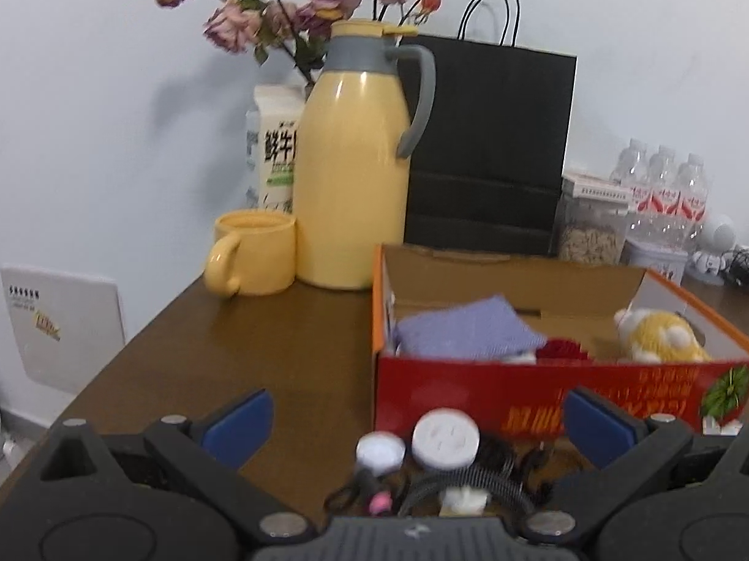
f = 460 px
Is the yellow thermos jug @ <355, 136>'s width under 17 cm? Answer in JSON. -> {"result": true}
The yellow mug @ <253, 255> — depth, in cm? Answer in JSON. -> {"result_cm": 47.6}
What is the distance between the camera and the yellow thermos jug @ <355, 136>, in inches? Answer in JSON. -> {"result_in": 18.8}
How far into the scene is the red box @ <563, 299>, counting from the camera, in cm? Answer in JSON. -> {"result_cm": 51.8}
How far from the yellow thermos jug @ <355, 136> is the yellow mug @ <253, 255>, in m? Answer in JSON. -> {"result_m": 0.170}
